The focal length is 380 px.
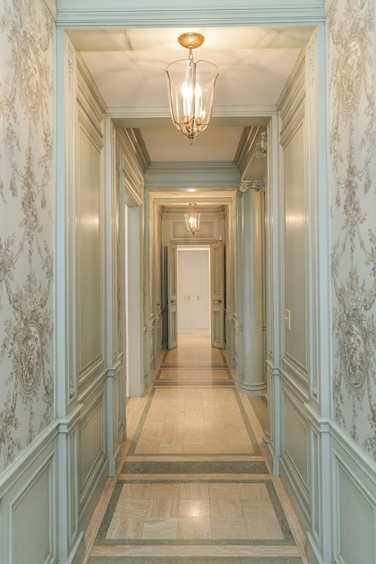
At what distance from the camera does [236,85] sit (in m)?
2.75

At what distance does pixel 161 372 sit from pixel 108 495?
11.5ft

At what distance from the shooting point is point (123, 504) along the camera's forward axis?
2.62 meters

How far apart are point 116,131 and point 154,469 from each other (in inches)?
111

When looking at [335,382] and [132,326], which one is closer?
[335,382]

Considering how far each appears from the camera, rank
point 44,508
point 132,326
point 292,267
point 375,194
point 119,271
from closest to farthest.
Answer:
1. point 375,194
2. point 44,508
3. point 292,267
4. point 119,271
5. point 132,326

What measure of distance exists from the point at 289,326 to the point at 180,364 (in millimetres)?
4407

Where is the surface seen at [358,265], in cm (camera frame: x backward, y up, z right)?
(-155, 7, 69)

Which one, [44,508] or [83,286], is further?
[83,286]

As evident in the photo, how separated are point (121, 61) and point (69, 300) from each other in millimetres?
1564

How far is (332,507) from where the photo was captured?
6.11 ft

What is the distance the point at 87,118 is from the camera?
8.20 feet

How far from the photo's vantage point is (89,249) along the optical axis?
248 cm

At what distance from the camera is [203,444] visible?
3.53 m

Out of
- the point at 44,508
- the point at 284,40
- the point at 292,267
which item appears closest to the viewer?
the point at 44,508

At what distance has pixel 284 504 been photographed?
8.46 ft

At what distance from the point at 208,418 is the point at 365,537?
9.07 ft

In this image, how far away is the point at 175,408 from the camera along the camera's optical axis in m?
4.53

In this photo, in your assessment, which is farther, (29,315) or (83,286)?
(83,286)

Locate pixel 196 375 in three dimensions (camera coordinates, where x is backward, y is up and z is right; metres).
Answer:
(-6.06, -1.47, 0.13)

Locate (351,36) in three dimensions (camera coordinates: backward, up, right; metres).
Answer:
(-1.61, 1.03, 0.69)

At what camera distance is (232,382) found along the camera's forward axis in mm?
5590

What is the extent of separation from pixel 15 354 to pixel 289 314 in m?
1.83
